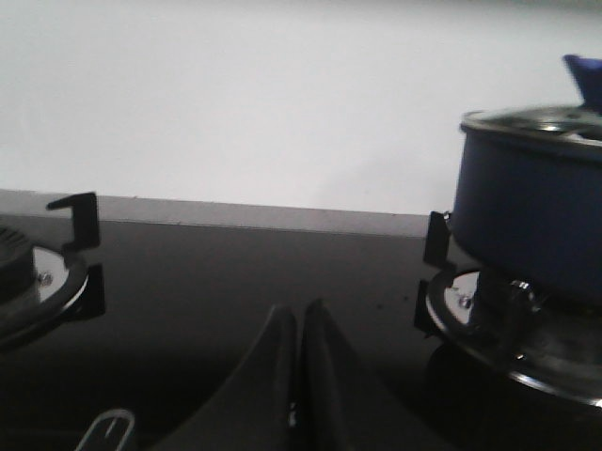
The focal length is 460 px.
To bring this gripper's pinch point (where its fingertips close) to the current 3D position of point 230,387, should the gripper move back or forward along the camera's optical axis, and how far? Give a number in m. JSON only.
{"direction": "back", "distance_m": 0.040}

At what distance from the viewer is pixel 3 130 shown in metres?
0.544

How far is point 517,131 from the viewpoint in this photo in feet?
0.853

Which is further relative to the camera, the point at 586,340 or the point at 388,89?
the point at 388,89

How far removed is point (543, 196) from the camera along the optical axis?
0.833 feet

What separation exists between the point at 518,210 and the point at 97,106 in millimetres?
466

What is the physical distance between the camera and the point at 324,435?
0.074 metres

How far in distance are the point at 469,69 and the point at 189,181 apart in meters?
0.358

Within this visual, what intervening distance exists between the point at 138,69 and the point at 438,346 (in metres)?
0.429

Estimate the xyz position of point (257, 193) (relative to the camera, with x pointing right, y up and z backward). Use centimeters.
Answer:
(-5.6, 1.7, -58.1)

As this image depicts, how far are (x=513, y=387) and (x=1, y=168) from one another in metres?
0.581

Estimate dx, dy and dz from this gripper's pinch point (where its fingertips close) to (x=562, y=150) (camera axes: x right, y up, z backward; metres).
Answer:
(0.135, 0.062, -0.125)

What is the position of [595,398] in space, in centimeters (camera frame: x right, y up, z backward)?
(16.7, -10.9, -26.6)

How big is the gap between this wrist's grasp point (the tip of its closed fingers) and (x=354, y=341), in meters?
0.208

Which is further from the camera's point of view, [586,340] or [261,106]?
[261,106]

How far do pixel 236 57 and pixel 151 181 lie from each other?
0.182 m

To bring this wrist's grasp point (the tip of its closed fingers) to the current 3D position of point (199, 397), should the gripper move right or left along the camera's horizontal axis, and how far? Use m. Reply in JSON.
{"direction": "left", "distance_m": 0.055}

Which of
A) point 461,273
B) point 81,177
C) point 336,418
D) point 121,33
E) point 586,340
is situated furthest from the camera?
point 81,177

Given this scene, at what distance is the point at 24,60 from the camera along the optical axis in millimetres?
519

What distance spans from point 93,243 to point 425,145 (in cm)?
38.3

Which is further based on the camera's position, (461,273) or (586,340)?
(461,273)

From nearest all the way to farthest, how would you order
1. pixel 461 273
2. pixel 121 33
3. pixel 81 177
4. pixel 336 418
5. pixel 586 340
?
pixel 336 418
pixel 586 340
pixel 461 273
pixel 121 33
pixel 81 177

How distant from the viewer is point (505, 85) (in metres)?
0.547

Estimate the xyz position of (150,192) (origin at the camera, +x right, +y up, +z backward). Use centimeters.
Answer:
(-18.8, 1.8, -57.6)

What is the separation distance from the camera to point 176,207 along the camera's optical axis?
0.555 metres

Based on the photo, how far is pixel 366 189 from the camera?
0.581 m

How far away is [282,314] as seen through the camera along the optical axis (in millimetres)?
106
